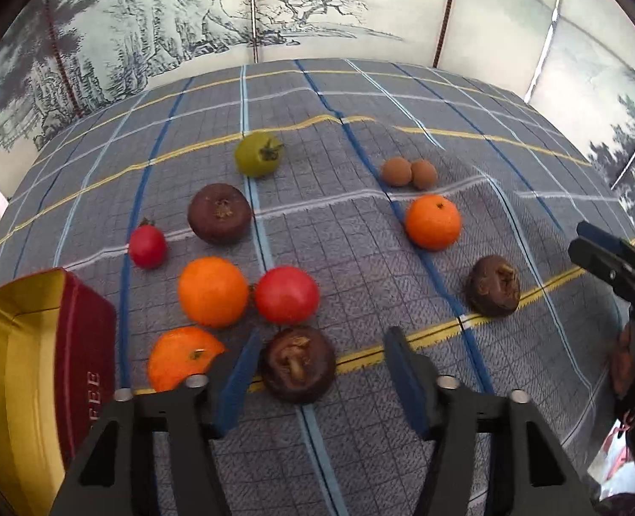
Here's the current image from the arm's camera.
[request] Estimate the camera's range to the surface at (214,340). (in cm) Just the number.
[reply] 11.5
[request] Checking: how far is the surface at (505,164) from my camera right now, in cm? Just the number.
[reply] 24.4
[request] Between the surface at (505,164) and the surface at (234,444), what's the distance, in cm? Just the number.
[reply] 37.1
